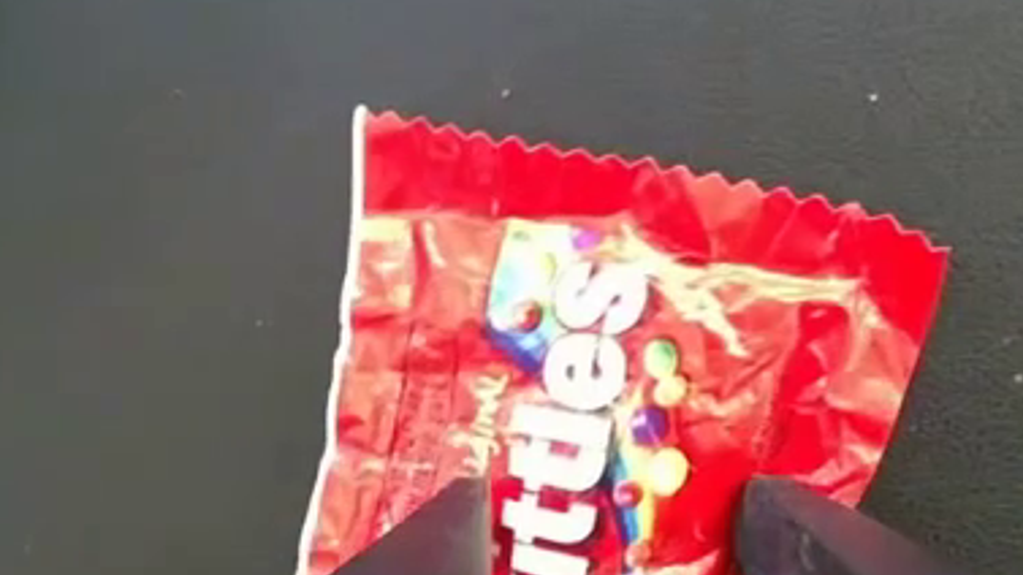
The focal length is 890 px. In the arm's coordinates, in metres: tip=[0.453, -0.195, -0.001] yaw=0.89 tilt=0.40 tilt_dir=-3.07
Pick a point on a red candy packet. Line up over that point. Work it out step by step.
Red candy packet: at (617, 419)
Going straight down, the gripper lands at: (637, 509)
Gap right in the picture ≈ -0.001 m
Gap up in the picture ≈ 0.012 m
Picture right, in the arm's axes = (cos(yaw), sin(yaw)) = (cos(0.89), sin(0.89)) = (0.629, 0.777)
Picture up, in the arm's axes = (-sin(yaw), cos(yaw)) = (-0.777, 0.629)
Move = gap right × picture right + gap up × picture up = -0.001 × (0.629, 0.777) + 0.012 × (-0.777, 0.629) = (-0.010, 0.007) m
New position = tip + move = (0.453, -0.195) + (-0.010, 0.007) = (0.443, -0.188) m
Length of the move = √((-0.010)² + 0.007²) = 0.012 m
Already lined up (within 0.02 m)? 0.012 < 0.02, so yes
